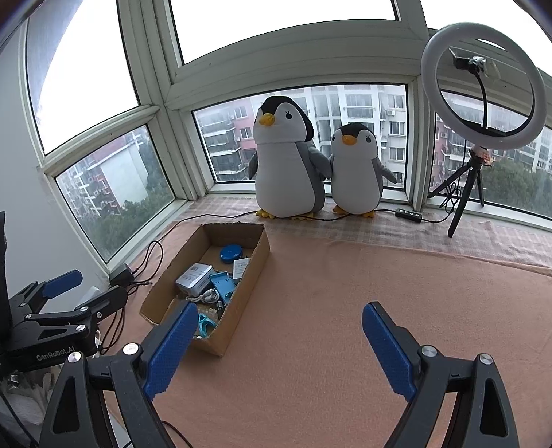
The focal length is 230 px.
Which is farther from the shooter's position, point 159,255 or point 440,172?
point 159,255

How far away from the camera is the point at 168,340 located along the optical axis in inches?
2.98

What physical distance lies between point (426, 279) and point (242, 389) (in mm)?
369

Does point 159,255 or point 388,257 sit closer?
point 388,257

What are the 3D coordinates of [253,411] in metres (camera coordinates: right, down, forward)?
(-0.033, 0.257, 0.230)

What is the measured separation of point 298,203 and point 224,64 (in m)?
0.419

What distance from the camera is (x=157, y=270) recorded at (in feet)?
1.691

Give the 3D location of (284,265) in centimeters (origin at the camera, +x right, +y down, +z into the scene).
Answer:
(1.7, 8.4, 44.9)

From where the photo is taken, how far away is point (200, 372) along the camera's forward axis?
0.289 metres

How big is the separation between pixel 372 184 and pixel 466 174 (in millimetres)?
261

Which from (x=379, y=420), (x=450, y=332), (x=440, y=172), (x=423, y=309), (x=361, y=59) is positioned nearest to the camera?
(x=379, y=420)

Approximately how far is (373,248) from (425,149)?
10.59 inches

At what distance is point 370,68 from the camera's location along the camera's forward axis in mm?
356

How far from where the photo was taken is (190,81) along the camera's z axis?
20.50 inches

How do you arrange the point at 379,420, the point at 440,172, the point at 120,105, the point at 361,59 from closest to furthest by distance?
1. the point at 379,420
2. the point at 361,59
3. the point at 440,172
4. the point at 120,105

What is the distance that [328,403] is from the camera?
0.222m

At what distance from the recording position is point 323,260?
0.438 metres

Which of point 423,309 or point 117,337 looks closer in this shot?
point 423,309

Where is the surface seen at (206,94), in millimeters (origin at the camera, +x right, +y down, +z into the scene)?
(-195, -367, 537)

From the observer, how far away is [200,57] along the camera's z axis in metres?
0.478

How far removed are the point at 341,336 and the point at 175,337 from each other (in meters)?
0.291

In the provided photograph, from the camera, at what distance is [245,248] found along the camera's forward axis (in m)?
0.507

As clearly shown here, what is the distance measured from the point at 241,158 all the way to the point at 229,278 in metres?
0.438
